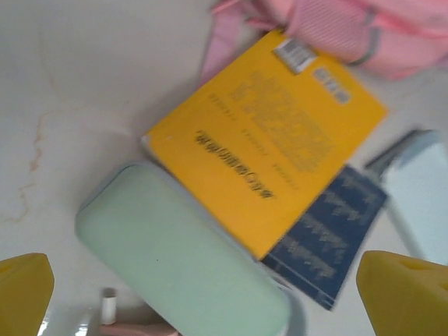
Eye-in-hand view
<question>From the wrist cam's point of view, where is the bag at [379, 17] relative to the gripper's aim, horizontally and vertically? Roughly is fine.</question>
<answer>I'd say 181 millimeters to the right and 63 millimeters up.</answer>
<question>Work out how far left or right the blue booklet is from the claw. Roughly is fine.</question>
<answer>104 millimeters to the right, approximately.</answer>
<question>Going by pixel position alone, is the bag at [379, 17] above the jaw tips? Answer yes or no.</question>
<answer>Yes.</answer>
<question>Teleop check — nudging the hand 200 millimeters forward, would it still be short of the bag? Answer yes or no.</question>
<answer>Yes</answer>
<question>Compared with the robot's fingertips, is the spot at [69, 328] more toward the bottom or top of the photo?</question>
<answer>The spot at [69, 328] is closer to the bottom edge than the robot's fingertips.</answer>
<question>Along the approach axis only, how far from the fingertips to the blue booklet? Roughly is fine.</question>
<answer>Around 146 millimeters to go.</answer>
